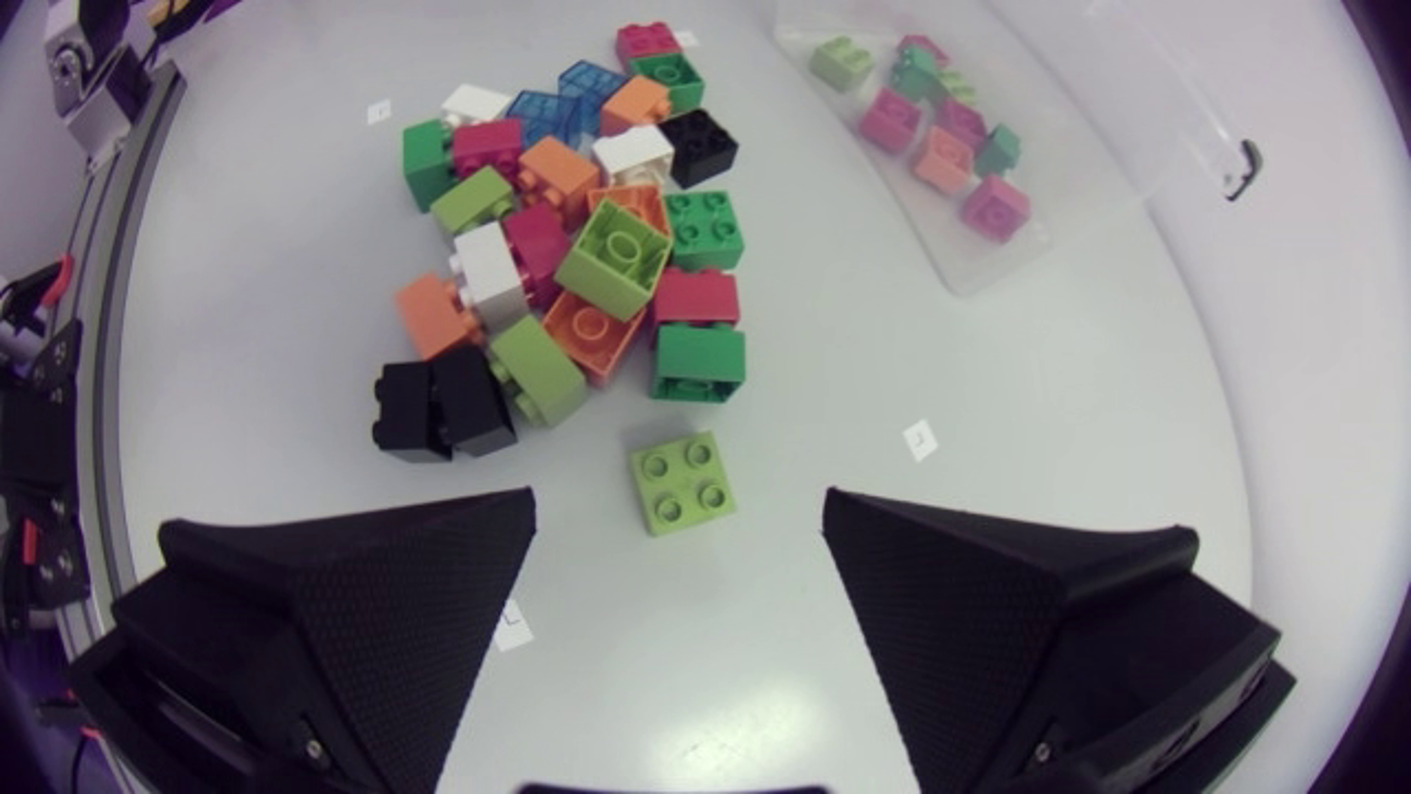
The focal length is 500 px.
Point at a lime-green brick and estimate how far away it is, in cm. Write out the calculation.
Location: (677, 470)
Edge pixels: (670, 441), (694, 524)
Span in the image = √((694 - 670)² + (524 - 441)²) = 86 px
True span ≈ 3.1 cm
Distance from the camera = focal length × true span / span in the image = 500 × 3.1 / 86 = 18.0 cm
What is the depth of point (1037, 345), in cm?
24.9
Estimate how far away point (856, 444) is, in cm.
21.0
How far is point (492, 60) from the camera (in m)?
0.252
